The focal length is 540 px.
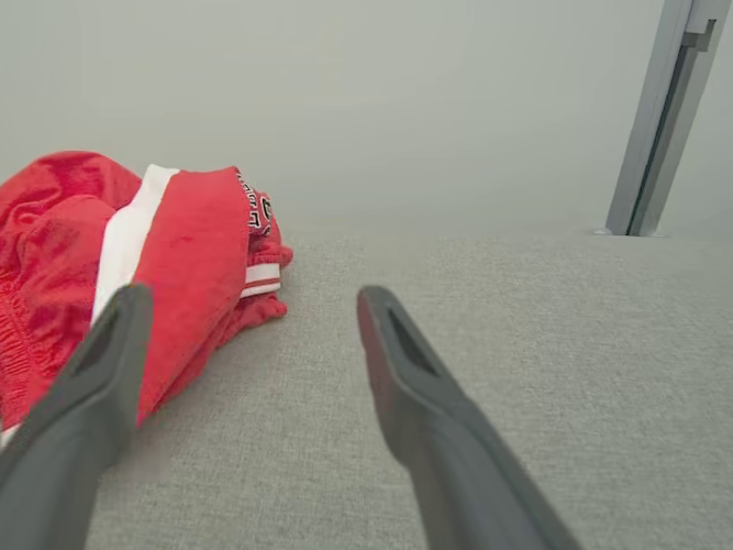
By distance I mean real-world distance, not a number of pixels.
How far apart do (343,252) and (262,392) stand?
0.169 meters

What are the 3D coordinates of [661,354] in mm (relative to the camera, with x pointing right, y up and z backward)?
(155, -42, -315)

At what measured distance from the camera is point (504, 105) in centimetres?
69.0

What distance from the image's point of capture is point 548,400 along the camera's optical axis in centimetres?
27.9

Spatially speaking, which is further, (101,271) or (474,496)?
(101,271)

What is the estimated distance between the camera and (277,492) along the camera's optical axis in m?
0.224

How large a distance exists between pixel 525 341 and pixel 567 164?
468 millimetres

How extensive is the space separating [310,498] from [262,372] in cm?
8.1

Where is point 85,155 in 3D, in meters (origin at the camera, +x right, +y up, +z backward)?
(-0.176, 0.075, -0.311)

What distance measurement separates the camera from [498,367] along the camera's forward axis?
0.298 metres

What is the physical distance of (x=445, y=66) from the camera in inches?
26.43

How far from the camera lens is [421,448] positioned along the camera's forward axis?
78mm

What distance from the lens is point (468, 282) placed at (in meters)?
0.380

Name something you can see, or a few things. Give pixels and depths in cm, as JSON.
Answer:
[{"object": "garment", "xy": [99, 267], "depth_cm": 23.9}]

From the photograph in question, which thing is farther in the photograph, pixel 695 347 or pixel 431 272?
pixel 431 272

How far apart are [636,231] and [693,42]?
23.6 cm

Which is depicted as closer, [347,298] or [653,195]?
[347,298]

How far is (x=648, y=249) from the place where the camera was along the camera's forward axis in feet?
1.442
